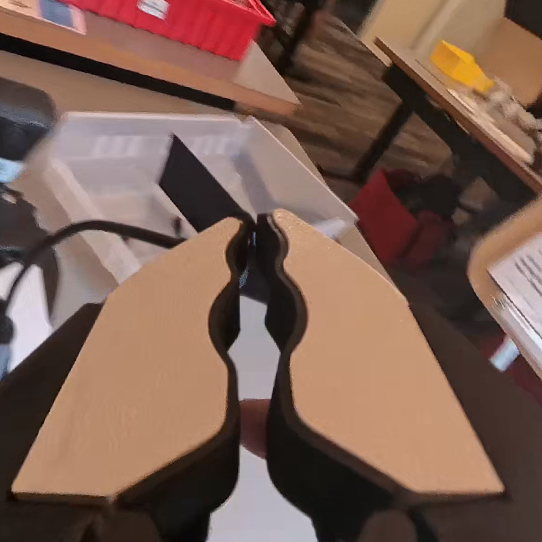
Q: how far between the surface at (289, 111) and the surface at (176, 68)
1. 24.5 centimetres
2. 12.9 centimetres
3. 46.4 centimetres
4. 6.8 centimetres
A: 1
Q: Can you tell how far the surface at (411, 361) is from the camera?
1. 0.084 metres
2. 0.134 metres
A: 1
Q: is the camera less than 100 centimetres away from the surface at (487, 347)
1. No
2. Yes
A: 1
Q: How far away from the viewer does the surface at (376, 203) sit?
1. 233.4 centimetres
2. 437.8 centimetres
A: 1
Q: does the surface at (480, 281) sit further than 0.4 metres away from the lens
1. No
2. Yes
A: 2
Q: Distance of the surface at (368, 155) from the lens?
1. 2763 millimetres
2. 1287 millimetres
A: 1
